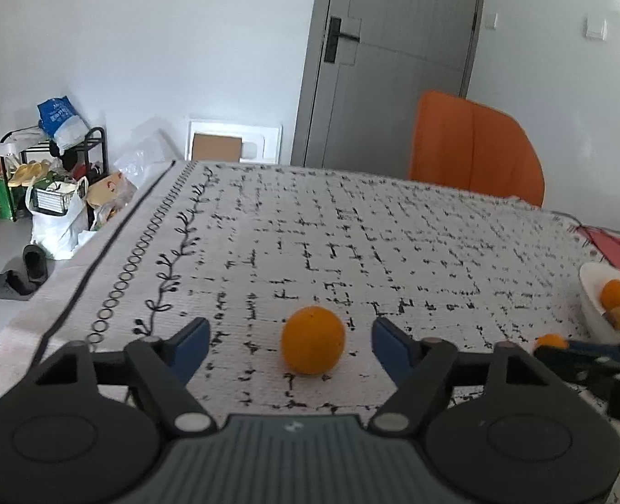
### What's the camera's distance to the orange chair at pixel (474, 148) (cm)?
79.5 cm

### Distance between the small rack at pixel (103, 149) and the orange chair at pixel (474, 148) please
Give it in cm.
170.3 cm

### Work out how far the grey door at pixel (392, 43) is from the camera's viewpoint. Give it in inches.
55.6 in

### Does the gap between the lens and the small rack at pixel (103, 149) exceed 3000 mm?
no

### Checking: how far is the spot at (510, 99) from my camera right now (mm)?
1227 mm

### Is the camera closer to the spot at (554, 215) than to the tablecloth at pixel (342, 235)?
no

